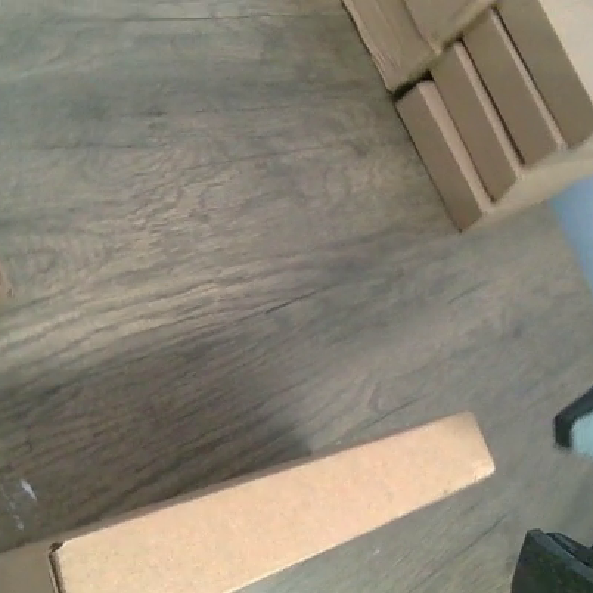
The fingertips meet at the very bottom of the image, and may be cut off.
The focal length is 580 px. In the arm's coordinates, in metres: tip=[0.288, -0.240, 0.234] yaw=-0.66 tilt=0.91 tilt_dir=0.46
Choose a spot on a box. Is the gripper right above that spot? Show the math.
Box: pixel (84, 589)
Spot straight below the gripper: (107, 572)
Error right in the image: about -0.006 m
Error up in the image: about -0.004 m
Image right, in the arm's axes = (cos(yaw), sin(yaw)) = (cos(-0.66), sin(-0.66)) = (0.790, -0.613)
Image up, in the arm's axes = (-sin(yaw), cos(yaw)) = (0.613, 0.790)
Move = error right * image right + error up * image up = -0.006 * (0.790, -0.613) + (-0.004) * (0.613, 0.790) = (-0.007, 0.001) m
Target = tip + move = (0.288, -0.240) + (-0.007, 0.001) = (0.281, -0.239) m
Distance to move = sqrt((-0.007)^2 + 0.001^2) = 0.007 m
Lined up (within 0.02 m)? 0.007 < 0.02, so yes
